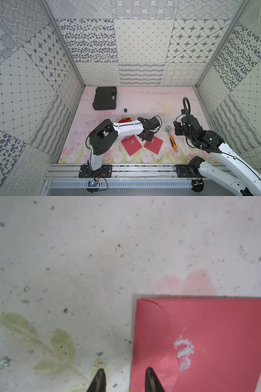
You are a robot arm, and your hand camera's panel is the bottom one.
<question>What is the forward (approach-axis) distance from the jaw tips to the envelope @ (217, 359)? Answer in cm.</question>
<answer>Around 2.0 centimeters</answer>
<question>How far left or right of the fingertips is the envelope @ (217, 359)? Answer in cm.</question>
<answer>Right 7.1 centimeters</answer>
